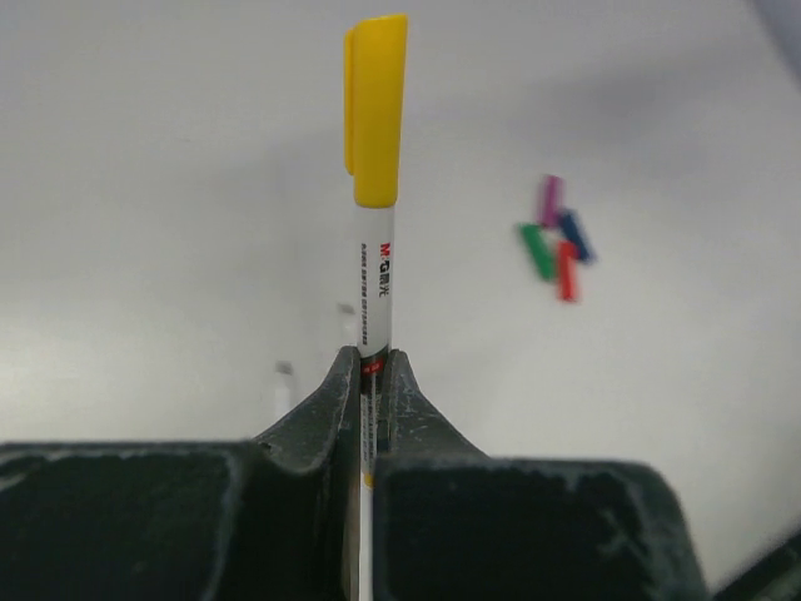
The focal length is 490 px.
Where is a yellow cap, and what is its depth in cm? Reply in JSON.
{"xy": [377, 40], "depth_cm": 10.3}
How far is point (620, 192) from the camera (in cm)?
38.4
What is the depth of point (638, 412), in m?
0.327
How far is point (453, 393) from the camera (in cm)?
28.8
